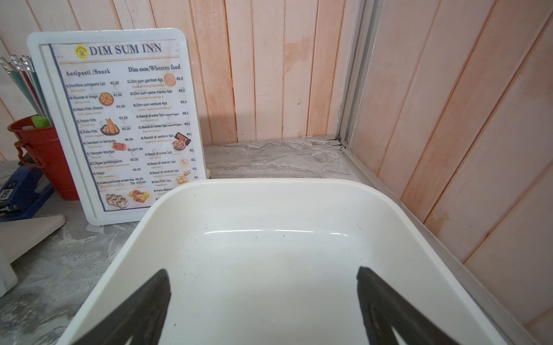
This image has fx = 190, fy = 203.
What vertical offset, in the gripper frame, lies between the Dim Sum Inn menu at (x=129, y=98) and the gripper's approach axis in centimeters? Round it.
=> 6 centimetres up
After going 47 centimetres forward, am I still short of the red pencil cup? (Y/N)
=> N
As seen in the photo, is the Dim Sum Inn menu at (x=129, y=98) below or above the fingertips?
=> above
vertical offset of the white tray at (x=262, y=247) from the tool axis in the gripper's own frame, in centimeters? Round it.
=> 9 centimetres down
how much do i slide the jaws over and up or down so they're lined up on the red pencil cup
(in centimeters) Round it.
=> 31 centimetres to the left, 0 centimetres up
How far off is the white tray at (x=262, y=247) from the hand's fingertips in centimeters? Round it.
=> 14 centimetres
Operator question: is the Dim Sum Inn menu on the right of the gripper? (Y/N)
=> N
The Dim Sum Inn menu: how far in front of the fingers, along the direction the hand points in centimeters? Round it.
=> 19 centimetres
